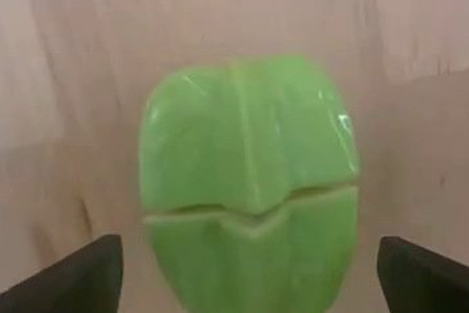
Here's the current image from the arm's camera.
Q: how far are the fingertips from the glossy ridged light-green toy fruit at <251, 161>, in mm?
29 millimeters
